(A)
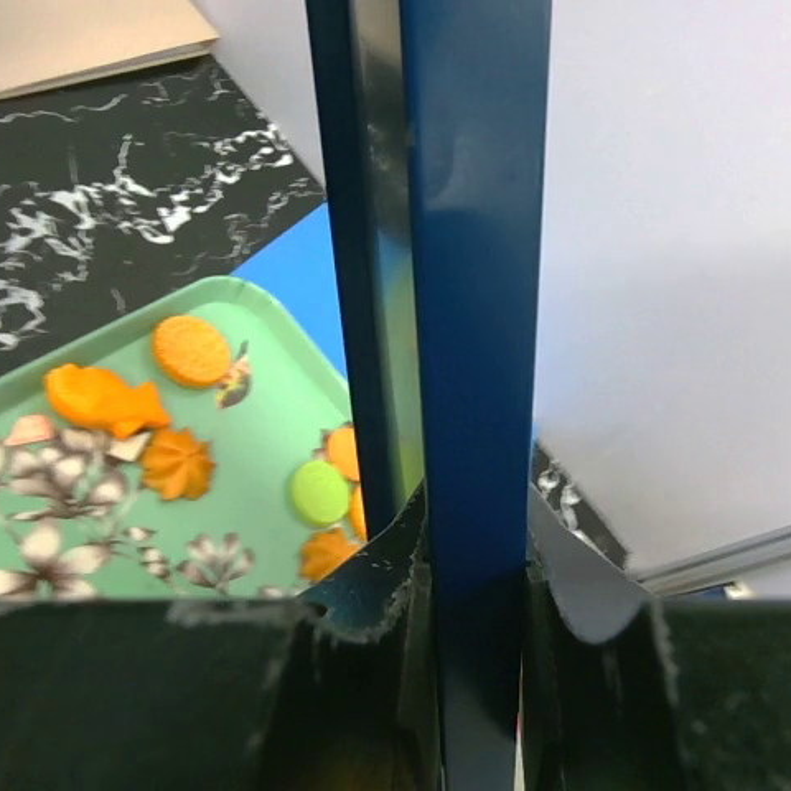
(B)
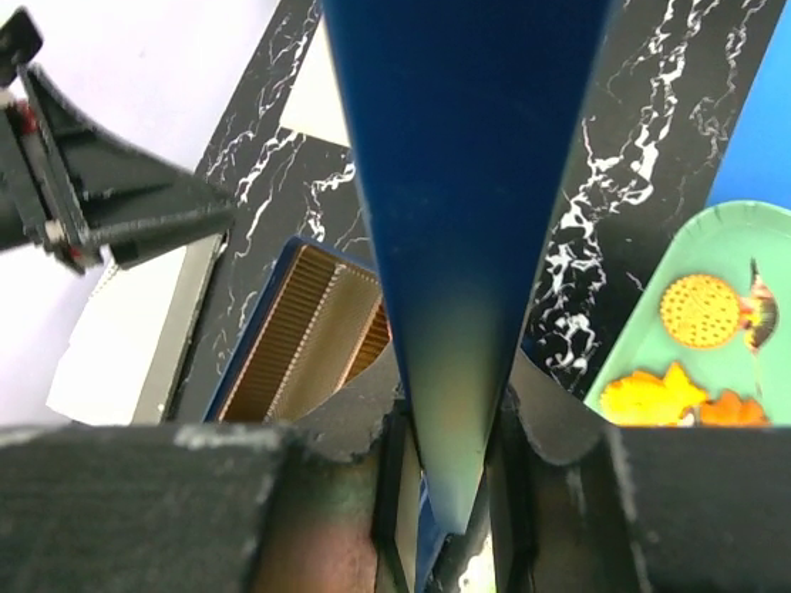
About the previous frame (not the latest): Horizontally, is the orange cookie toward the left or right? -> Left
